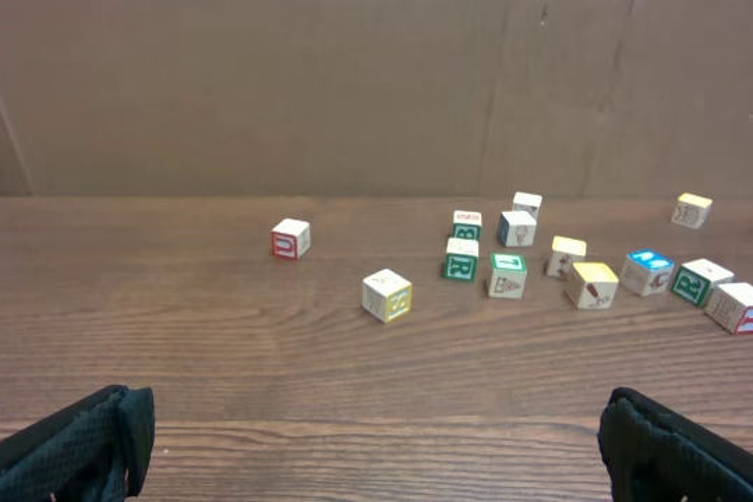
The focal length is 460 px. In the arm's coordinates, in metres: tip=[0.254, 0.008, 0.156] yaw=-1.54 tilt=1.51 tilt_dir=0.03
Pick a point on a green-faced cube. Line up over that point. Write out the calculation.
Green-faced cube: at (700, 276)
Going straight down, the gripper lands: below the picture
Gap right in the picture ≈ 0.309 m
Gap up in the picture ≈ 0.272 m
Picture right, in the arm's axes = (cos(yaw), sin(yaw)) = (cos(-1.54), sin(-1.54)) = (0.031, -1.000)
Picture up, in the arm's axes = (-sin(yaw), cos(yaw)) = (1.000, 0.031)
Move = gap right * picture right + gap up * picture up = 0.309 * (0.031, -1.000) + 0.272 * (1.000, 0.031) = (0.282, -0.301) m
Target = tip + move = (0.254, 0.008) + (0.282, -0.301) = (0.536, -0.293) m
Distance to move = sqrt(0.282^2 + (-0.301)^2) = 0.412 m
Lined up before moving (within 0.02 m)? 0.412 >= 0.02, so no
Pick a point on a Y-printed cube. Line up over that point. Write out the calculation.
Y-printed cube: at (388, 290)
Going straight down, the gripper lands: below the picture
Gap right in the picture ≈ 0.027 m
Gap up in the picture ≈ 0.246 m
Picture right, in the arm's axes = (cos(yaw), sin(yaw)) = (cos(-1.54), sin(-1.54)) = (0.031, -1.000)
Picture up, in the arm's axes = (-sin(yaw), cos(yaw)) = (1.000, 0.031)
Move = gap right * picture right + gap up * picture up = 0.027 * (0.031, -1.000) + 0.246 * (1.000, 0.031) = (0.247, -0.019) m
Target = tip + move = (0.254, 0.008) + (0.247, -0.019) = (0.501, -0.011) m
Distance to move = sqrt(0.247^2 + (-0.019)^2) = 0.248 m
Lined up before moving (within 0.02 m)? 0.248 >= 0.02, so no
